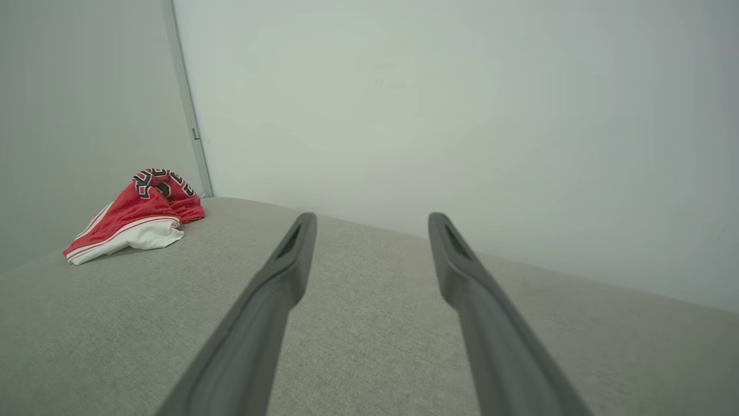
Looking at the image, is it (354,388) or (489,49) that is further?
(489,49)

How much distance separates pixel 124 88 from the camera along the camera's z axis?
727 millimetres

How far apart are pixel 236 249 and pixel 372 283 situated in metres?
0.22

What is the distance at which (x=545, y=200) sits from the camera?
20.62 inches

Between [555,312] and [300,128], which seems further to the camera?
[300,128]

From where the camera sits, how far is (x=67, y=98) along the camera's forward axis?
2.055 ft

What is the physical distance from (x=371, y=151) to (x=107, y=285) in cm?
51.8

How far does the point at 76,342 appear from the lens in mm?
269

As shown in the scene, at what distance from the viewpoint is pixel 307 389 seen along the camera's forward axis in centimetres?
22.8

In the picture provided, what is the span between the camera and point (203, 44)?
2.632 feet

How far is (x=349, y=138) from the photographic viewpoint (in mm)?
678

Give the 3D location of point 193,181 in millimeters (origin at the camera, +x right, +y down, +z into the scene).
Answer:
(-592, -84, 945)

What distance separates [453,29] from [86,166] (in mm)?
914

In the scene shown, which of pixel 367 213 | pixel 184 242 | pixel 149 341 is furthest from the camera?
pixel 367 213

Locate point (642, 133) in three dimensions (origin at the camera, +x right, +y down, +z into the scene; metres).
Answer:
(0.437, -0.115, 0.428)

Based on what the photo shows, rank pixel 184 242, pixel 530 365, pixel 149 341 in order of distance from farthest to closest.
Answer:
pixel 184 242 > pixel 149 341 > pixel 530 365

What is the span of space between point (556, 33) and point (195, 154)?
3.342 ft

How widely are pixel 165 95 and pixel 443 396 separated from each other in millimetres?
1016

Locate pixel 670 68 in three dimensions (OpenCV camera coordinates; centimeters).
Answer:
(45.0, -20.5, 38.9)

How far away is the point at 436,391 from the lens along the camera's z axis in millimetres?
226

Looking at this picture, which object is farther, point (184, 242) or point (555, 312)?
point (184, 242)

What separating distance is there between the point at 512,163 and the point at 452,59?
0.741 feet

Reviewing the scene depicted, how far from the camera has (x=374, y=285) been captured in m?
0.35
